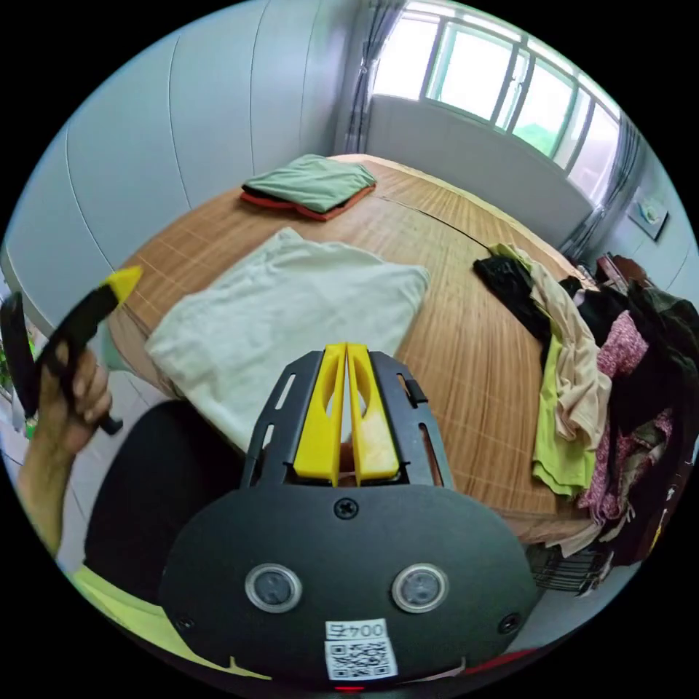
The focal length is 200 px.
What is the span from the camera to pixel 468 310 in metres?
0.337

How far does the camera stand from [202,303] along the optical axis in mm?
238

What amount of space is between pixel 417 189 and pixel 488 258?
0.488m

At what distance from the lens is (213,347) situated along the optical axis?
21.3 cm

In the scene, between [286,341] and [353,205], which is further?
[353,205]

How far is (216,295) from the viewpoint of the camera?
0.802 ft

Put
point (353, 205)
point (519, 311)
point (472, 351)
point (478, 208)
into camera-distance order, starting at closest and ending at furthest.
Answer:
point (472, 351) < point (519, 311) < point (353, 205) < point (478, 208)

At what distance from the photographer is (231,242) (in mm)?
335

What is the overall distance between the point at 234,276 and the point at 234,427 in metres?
0.213

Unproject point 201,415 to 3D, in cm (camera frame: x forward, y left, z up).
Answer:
(19.5, 17.5, -7.0)

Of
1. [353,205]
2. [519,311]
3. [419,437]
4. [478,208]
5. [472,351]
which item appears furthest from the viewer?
[478,208]

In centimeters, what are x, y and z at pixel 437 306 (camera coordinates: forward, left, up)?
(32.6, -15.1, 8.6)

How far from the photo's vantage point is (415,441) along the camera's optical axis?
6.6 cm

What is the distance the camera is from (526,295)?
36.7 cm

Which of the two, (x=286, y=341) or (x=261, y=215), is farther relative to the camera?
(x=261, y=215)

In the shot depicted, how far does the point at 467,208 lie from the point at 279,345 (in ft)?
3.179

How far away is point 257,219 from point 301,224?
11.0 cm

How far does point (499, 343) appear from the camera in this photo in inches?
12.46

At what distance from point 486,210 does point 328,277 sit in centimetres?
105.3

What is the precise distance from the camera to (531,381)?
0.293 metres

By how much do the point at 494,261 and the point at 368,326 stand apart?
0.415 metres

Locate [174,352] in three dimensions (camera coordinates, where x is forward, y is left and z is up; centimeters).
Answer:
(20.3, 22.5, 0.5)

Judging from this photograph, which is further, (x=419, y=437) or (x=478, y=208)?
(x=478, y=208)
